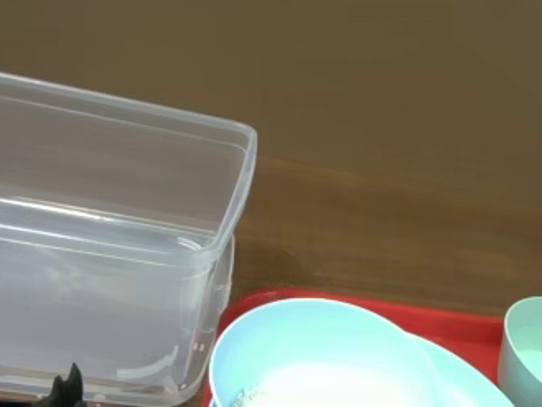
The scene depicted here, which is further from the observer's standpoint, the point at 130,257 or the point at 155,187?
the point at 155,187

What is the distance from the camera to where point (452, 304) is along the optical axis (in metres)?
0.42

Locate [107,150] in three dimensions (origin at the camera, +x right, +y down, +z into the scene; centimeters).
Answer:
(-11.9, -3.9, 42.3)

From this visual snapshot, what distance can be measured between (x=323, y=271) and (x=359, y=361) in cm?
12.9

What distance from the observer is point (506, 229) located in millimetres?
558

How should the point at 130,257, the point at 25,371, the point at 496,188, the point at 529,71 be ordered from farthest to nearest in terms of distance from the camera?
1. the point at 496,188
2. the point at 529,71
3. the point at 25,371
4. the point at 130,257

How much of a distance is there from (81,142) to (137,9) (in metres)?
0.21

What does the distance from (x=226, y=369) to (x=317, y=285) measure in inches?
5.83

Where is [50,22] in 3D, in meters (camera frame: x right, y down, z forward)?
(-0.217, -0.180, 0.579)

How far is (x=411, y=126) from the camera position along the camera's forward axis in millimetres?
607

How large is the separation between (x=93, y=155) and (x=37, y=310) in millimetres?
170

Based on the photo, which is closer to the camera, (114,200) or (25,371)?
(25,371)

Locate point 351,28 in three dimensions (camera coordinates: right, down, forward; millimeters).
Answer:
(86, -183, 563)

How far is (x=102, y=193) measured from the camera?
1.457ft

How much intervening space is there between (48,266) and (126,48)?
1.240ft

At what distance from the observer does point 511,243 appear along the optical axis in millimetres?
532

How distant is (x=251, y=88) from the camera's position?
0.60 metres

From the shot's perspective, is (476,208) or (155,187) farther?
(476,208)

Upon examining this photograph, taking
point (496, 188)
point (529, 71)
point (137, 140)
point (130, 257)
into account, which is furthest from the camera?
point (496, 188)

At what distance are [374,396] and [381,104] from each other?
0.38m

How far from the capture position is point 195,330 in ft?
0.95

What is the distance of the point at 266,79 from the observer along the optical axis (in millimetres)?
592

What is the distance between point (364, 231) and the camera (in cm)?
50.5
